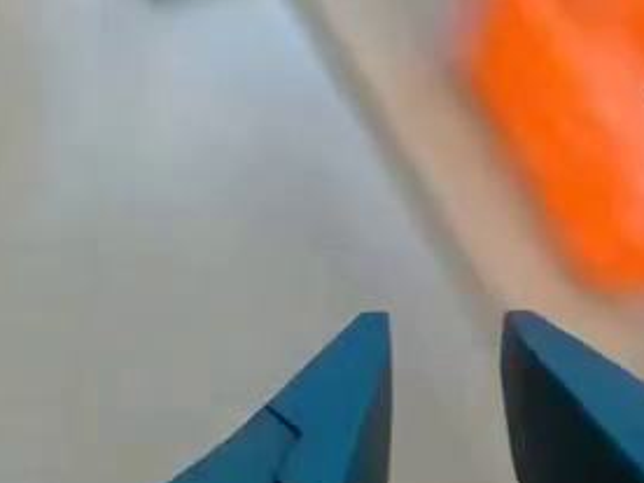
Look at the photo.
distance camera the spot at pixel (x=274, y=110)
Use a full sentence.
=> Relative to the camera, the spot at pixel (x=274, y=110) sits at a depth of 380 millimeters.
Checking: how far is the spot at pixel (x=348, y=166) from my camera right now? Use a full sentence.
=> The camera depth at the spot at pixel (x=348, y=166) is 380 millimeters.
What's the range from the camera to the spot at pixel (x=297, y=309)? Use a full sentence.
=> The distance from the camera to the spot at pixel (x=297, y=309) comes out to 353 millimeters.
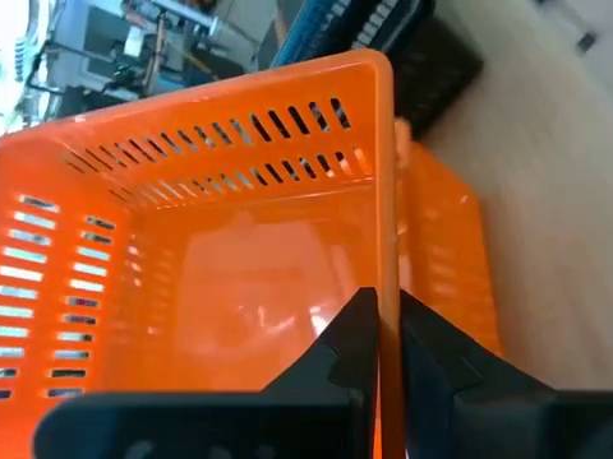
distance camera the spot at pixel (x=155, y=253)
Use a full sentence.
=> Relative to the camera, the spot at pixel (x=155, y=253) sits at a depth of 220 millimeters.
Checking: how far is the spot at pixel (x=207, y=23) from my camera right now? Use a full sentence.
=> The camera depth at the spot at pixel (x=207, y=23) is 3460 millimeters.
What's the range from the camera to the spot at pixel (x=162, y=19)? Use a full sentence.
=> The distance from the camera to the spot at pixel (x=162, y=19) comes out to 3381 millimeters.
